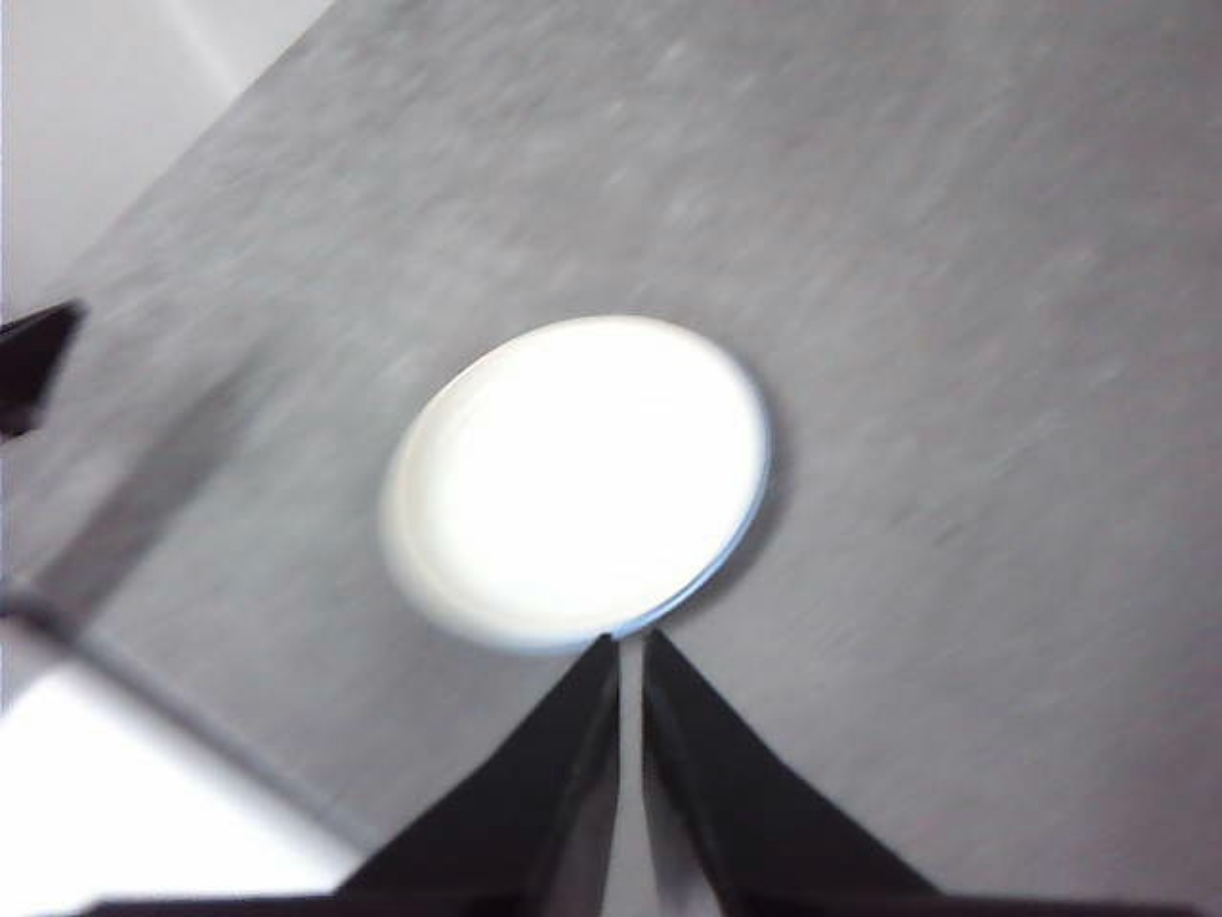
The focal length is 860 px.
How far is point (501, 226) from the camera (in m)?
0.634
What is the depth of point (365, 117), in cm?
75.8
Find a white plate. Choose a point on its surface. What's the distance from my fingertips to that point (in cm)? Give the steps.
Where the fingertips would meet: pixel (633, 662), depth ≈ 12.3 cm
White plate: pixel (575, 482), depth ≈ 48.8 cm
Ahead = object depth - fingertip depth = 48.8 - 12.3 = 36.5 cm
Right of the fingertips ≈ -3.0 cm
Down from the fingertips ≈ -1.4 cm
Total distance = √(ahead² + right² + down²) = √(36.5² + (-3.0)² + (-1.4)²) = 36.6 cm
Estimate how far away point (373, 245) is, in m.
0.661
